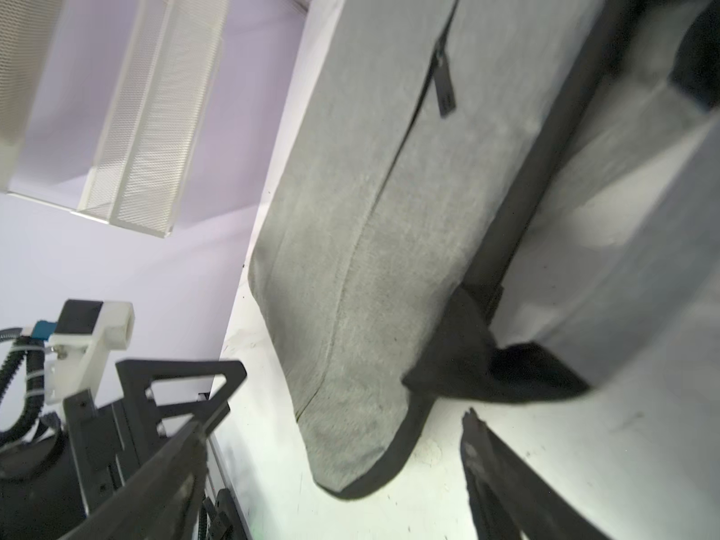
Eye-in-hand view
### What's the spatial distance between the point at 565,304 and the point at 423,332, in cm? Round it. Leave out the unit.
6

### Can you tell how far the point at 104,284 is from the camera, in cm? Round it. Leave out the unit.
44

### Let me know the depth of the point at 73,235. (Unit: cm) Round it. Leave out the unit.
41

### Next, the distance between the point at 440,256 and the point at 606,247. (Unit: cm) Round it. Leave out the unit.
7

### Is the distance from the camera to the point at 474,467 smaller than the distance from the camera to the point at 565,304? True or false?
True.

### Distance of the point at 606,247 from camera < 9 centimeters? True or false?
False.

